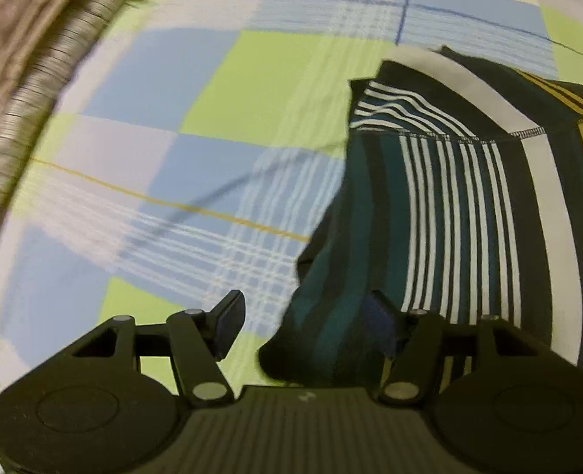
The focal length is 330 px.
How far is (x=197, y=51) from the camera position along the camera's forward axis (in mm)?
293

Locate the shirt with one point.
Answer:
[467, 219]

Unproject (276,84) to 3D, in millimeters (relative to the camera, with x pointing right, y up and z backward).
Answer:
(-14, 128, -255)

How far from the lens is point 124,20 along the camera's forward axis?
0.361 meters

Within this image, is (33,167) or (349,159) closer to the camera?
(349,159)

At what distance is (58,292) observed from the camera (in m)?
0.244

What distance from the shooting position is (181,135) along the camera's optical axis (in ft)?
0.856

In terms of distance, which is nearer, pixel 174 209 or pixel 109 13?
pixel 174 209

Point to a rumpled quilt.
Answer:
(19, 70)

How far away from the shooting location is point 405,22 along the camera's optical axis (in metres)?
0.246

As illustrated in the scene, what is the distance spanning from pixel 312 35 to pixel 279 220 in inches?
7.24

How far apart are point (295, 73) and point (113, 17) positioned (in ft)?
1.150

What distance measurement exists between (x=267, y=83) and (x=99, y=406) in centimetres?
26.4

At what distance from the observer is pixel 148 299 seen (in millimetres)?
223

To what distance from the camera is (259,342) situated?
19.8cm

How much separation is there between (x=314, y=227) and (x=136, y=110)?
22.2 cm

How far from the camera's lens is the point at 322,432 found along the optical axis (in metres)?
0.050

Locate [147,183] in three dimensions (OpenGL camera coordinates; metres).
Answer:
(-0.122, 0.044, -0.255)

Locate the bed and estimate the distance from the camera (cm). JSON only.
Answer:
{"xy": [234, 83], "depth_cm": 26.5}
